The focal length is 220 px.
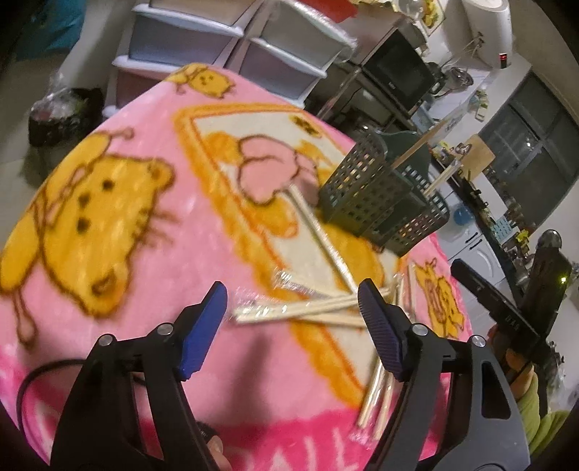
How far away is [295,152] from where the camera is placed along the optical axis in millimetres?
360

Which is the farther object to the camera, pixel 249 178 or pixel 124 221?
pixel 249 178

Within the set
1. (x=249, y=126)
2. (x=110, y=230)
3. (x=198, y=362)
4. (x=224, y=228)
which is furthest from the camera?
(x=249, y=126)

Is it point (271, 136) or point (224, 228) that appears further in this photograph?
point (271, 136)

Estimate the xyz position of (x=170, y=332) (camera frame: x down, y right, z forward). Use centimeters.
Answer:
(3.8, -4.5, 7.0)

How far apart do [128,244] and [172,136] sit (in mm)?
153

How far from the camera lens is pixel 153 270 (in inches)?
5.25

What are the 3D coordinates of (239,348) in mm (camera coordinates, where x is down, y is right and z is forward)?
(80, -34, 134)

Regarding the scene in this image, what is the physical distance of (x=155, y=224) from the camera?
153mm

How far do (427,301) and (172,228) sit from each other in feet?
1.260

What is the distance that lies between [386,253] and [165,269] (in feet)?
0.992

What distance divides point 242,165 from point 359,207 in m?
0.153

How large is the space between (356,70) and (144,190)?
0.828 m

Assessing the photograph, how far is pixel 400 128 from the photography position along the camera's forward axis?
156.6 cm

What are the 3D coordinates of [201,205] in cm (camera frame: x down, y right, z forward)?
(-2.3, -7.9, 19.0)

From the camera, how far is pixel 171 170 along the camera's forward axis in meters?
0.193

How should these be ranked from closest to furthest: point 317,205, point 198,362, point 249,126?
1. point 198,362
2. point 317,205
3. point 249,126

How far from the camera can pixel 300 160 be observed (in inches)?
13.76

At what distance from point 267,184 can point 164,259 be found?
0.155 metres

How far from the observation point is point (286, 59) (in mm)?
542

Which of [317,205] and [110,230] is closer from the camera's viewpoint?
[110,230]

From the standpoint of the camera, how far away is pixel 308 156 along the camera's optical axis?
37.8cm

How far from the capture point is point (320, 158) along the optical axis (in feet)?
1.317
